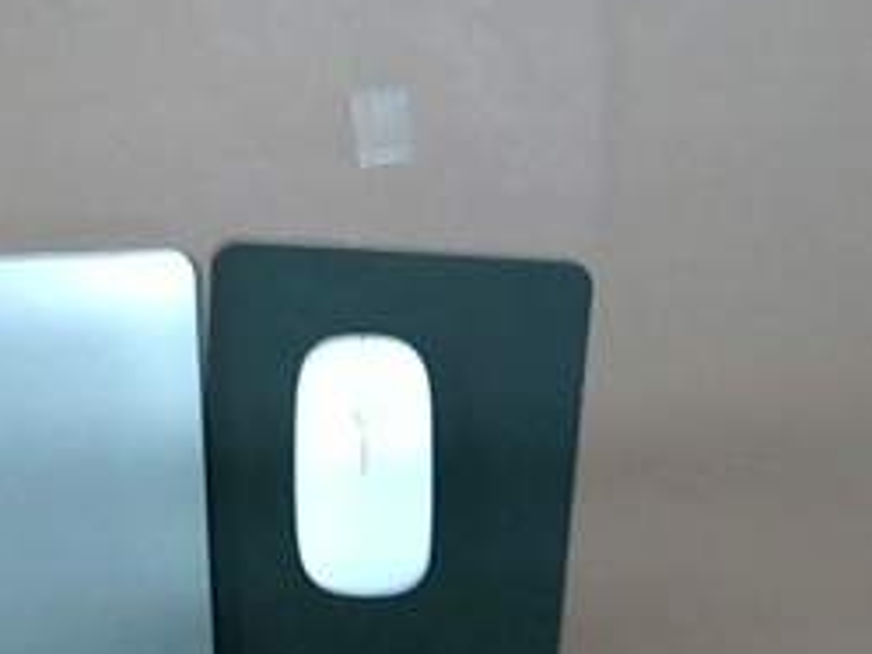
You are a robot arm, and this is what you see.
Q: Please check if the white mouse at (365,389)'s width goes beyond 10 centimetres.
A: Nope
Q: Find the distance between the white mouse at (365,389) and the camera. (in centimeters) A rough figure will do. Spell it out.
A: Fifty-nine centimetres
Q: What is the maximum extent of the white mouse at (365,389) in centimeters? A rough figure will do. Spell it out.
A: Twelve centimetres
